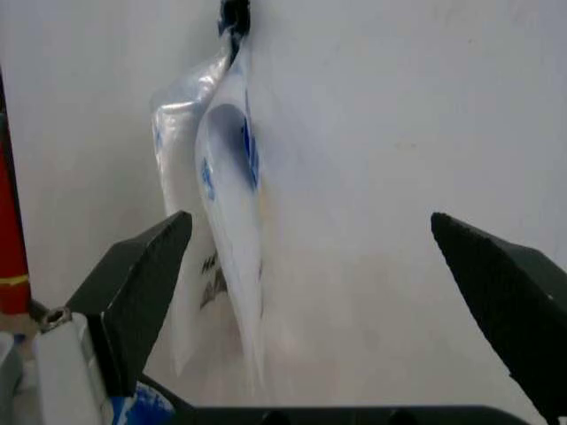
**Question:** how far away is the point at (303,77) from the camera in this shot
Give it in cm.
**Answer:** 39.4cm

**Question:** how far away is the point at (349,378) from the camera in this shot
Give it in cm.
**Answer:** 43.1cm

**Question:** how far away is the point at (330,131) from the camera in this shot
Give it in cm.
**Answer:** 38.9cm

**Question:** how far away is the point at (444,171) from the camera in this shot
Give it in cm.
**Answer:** 33.8cm

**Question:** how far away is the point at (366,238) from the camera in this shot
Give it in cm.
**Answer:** 38.9cm

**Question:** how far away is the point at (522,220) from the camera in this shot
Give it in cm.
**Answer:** 31.3cm

